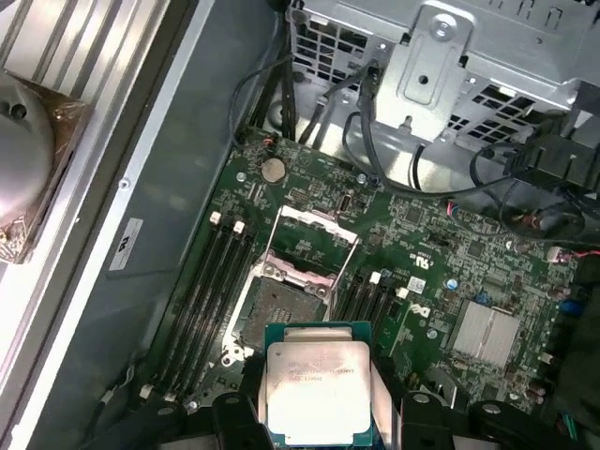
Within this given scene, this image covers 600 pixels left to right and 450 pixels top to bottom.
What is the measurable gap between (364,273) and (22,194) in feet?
0.97

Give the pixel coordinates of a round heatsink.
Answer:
(23, 168)

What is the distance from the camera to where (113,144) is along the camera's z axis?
163 mm

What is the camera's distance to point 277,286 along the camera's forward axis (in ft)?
1.00

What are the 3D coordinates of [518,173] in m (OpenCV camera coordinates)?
(0.153, -0.038, 0.255)

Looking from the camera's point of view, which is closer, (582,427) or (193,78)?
(193,78)

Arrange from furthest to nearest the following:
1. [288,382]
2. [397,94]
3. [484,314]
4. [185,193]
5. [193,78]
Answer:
[484,314]
[185,193]
[397,94]
[193,78]
[288,382]

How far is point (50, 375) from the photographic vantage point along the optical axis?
0.16m

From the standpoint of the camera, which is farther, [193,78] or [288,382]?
[193,78]

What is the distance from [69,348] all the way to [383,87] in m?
0.22

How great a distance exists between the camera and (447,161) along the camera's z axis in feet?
1.07

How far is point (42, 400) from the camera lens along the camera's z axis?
0.519 ft

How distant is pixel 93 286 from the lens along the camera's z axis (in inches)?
6.40

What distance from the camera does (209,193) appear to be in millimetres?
307

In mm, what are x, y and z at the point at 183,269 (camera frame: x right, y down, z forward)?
(-95, 34, 309)

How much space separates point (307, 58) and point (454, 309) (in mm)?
238

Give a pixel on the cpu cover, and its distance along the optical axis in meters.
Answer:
[299,277], 0.299 meters

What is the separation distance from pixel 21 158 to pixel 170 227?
15.7cm

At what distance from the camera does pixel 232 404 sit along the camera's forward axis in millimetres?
107
